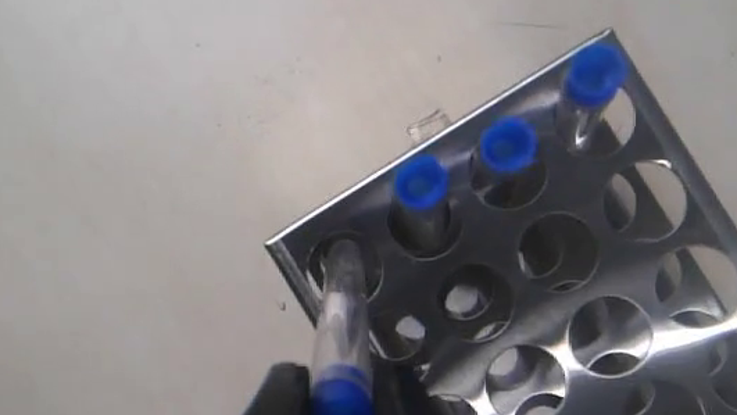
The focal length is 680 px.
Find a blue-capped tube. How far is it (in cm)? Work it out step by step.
Location: (594, 78)
Opposite edges: (562, 81), (606, 105)
Apparent size = sqrt((606 - 562)^2 + (105 - 81)^2) = 50 px
Physical size: about 1.1 cm
Distance = focal length * physical size / apparent size = 680 * 1.1 / 50 = 15.0 cm
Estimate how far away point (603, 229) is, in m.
0.182
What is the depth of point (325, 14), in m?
0.272
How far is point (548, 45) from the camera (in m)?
0.268
